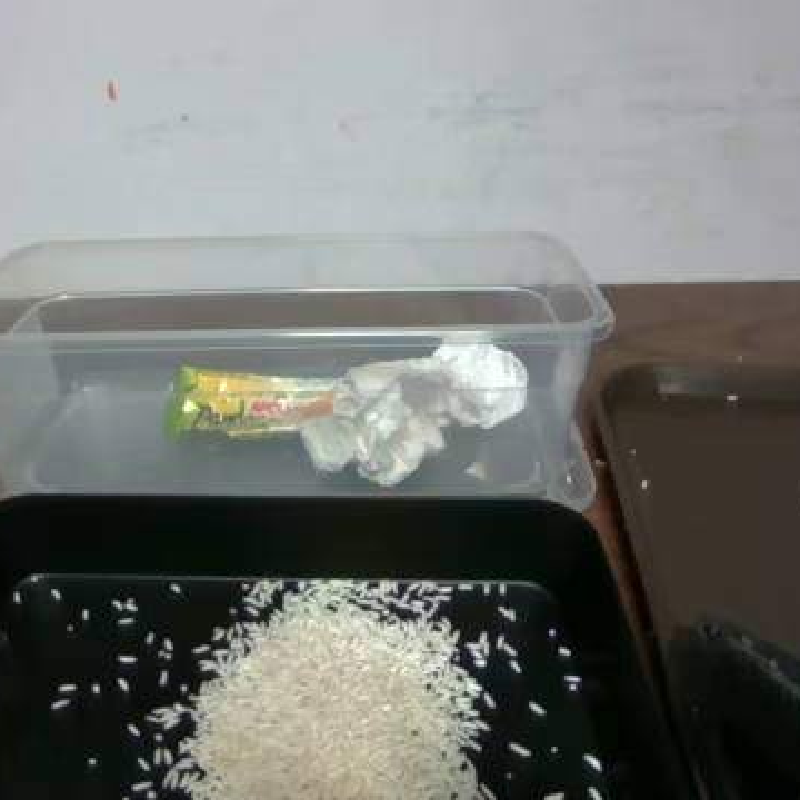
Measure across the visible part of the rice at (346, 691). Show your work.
Real span ≈ 10.7 cm
Endpoints: (201, 691), (478, 691)
Span in pixels = 478 - 201 = 277 px
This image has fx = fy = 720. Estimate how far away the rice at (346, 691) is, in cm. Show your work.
Distance from the camera = focal length × real span / span in pixels = 720 × 10.7 / 277 = 27.8 cm
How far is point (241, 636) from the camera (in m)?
0.303
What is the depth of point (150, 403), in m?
0.350
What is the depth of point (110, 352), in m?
0.324
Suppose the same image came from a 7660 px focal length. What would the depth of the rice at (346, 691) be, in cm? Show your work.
Distance from the camera = focal length × real span / span in pixels = 7660 × 10.7 / 277 = 295.9 cm
